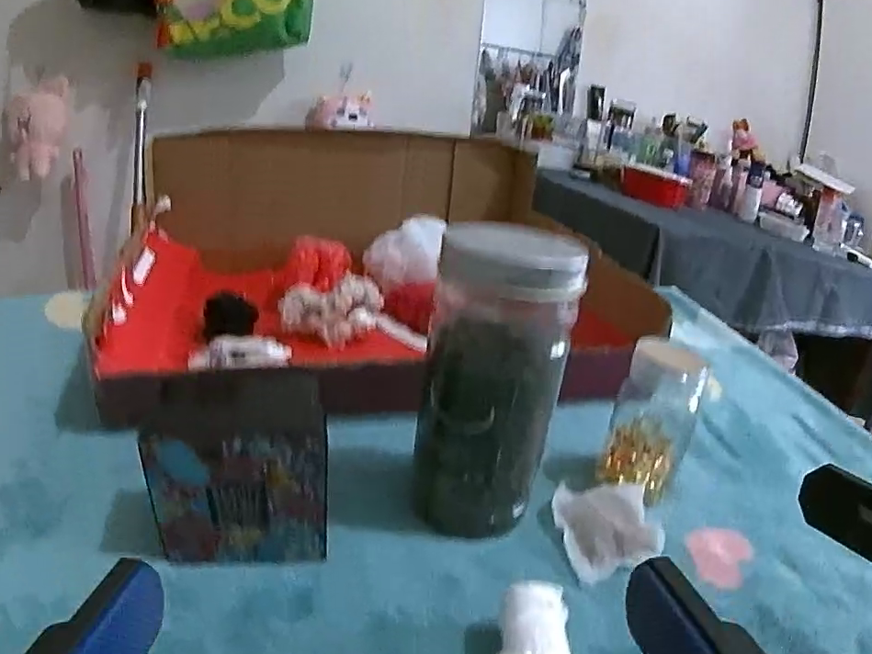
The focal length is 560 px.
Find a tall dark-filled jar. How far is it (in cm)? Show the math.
Location: (497, 379)
Edge pixels: (425, 373), (559, 391)
Span in pixels = sqrt((559 - 425)^2 + (391 - 373)^2) = 135 px
True span: about 5.4 cm
Distance from the camera = focal length * true span / span in pixels = 560 * 5.4 / 135 = 22.4 cm
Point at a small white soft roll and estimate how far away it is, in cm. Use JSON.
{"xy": [534, 650], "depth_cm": 17.0}
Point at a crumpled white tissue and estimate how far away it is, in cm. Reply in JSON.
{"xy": [607, 531], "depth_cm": 23.9}
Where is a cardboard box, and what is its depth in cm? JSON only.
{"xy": [336, 168], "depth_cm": 48.4}
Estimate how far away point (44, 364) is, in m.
0.345
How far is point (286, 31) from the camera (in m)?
0.975
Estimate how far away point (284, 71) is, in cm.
115.5
